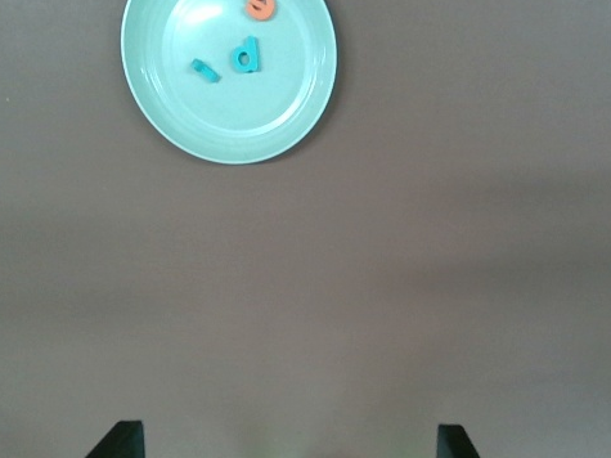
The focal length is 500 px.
Q: How far does the spot at [510, 81] sit from the spot at [479, 434]?
[A] 35.2 in
[B] 17.1 in
A: B
Q: Estimate the camera's range to the spot at [492, 220].
[A] 11.6 in
[B] 21.1 in
[C] 6.4 in
[D] 3.5 in
A: B
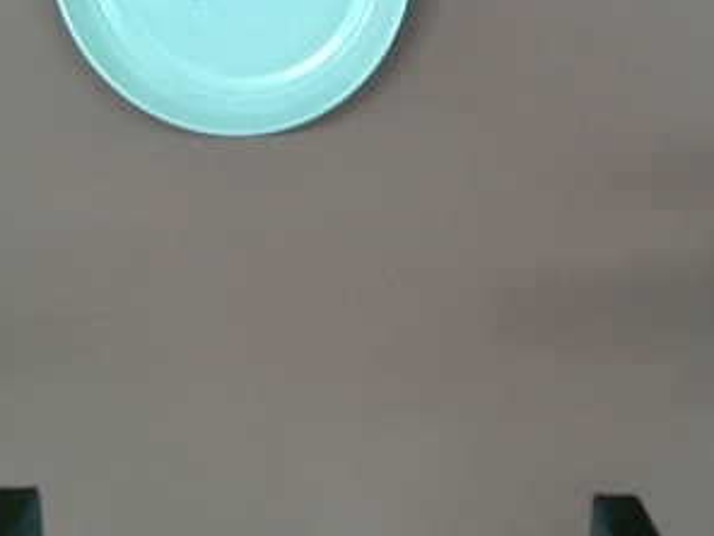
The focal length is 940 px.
Q: How far does the spot at [587, 223] sit from the spot at [165, 228]?
[A] 17.4 in
[B] 10.2 in
[C] 6.0 in
A: B
Q: Estimate the camera's range to the spot at [587, 223].
[A] 4.1 in
[B] 7.2 in
[C] 12.7 in
[D] 22.4 in
A: D
